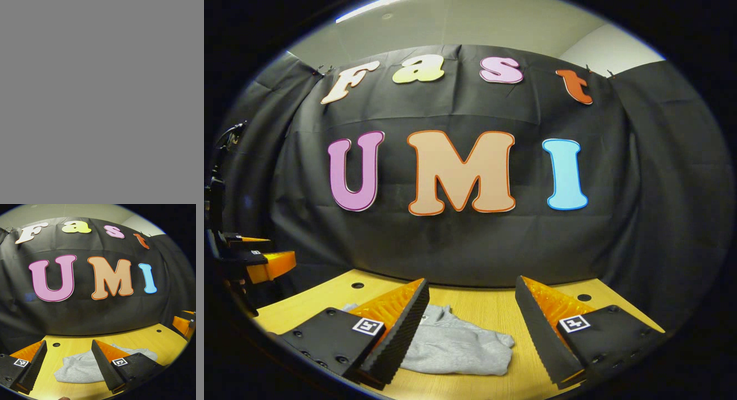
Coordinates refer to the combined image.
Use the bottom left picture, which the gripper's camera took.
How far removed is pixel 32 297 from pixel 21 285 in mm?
114

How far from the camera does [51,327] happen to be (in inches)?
18.78

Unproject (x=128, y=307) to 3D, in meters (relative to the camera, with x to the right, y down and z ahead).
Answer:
(0.210, 0.040, 0.566)

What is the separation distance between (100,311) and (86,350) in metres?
0.282

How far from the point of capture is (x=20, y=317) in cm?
38.5

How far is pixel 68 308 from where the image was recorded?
1.547ft

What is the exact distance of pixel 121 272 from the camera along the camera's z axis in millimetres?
506

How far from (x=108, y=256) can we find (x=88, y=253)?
0.124m

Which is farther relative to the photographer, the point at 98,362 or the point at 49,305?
the point at 49,305

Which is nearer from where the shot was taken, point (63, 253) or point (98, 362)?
point (98, 362)

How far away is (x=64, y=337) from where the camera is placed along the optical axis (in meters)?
0.554

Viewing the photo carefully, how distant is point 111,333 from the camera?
2.027 feet

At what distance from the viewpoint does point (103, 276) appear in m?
0.478

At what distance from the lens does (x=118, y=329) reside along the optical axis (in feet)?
1.951

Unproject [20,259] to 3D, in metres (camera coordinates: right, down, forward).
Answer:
(-0.443, -0.317, 0.313)

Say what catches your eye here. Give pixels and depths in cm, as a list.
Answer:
- yellow wooden table (134, 340): 51.9 cm

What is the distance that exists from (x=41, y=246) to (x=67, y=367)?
2.489 feet
